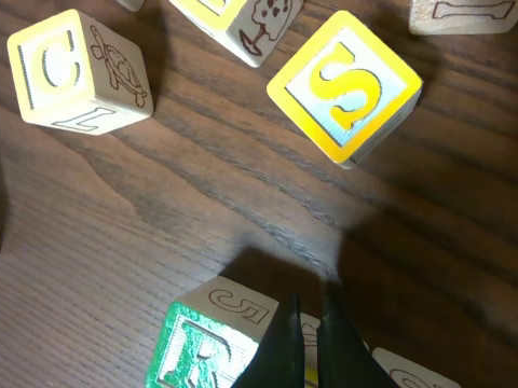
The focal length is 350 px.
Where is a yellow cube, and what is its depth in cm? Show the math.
Location: (344, 87)
Endpoints: (304, 131), (388, 47)
Apparent size = sqrt((388 - 304)^2 + (131 - 47)^2) = 119 px
Physical size ≈ 3.0 cm
Depth = focal length * physical size / apparent size = 350 * 3.0 / 119 = 8.8 cm
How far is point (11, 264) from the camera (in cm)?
15.2
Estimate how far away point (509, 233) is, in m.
0.108
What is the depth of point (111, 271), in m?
0.141
